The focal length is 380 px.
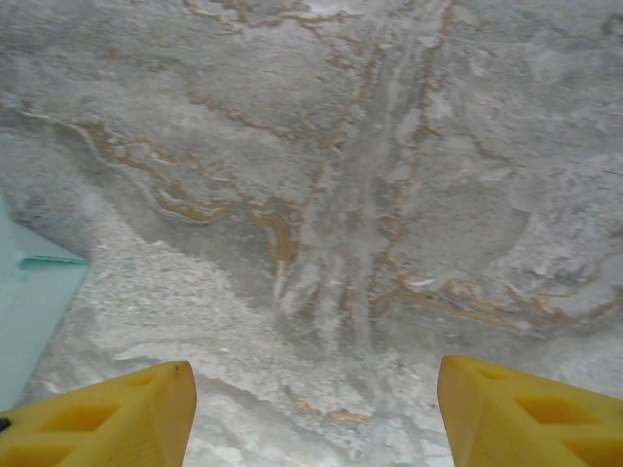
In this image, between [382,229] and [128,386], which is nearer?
[128,386]

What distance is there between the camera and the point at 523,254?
0.545ft

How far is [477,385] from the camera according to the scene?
7.4 centimetres

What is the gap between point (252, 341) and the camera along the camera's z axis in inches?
6.78

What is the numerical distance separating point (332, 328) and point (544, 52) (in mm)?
158

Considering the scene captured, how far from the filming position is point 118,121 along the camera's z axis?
183mm

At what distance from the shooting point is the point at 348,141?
0.17 meters

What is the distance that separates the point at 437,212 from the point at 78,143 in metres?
0.17

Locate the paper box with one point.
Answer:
[29, 302]

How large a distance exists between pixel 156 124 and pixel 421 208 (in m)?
0.13

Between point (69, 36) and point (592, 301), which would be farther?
point (69, 36)

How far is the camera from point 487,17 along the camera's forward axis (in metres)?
0.17

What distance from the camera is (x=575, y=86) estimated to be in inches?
6.65

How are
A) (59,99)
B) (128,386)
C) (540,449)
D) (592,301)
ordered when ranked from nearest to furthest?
(540,449) < (128,386) < (592,301) < (59,99)

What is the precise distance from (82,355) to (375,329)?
0.14 m

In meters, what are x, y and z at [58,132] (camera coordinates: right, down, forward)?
(-0.125, -0.050, 0.185)

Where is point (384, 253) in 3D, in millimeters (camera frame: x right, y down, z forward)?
(32, 9, 170)

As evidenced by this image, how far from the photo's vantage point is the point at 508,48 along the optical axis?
0.17m
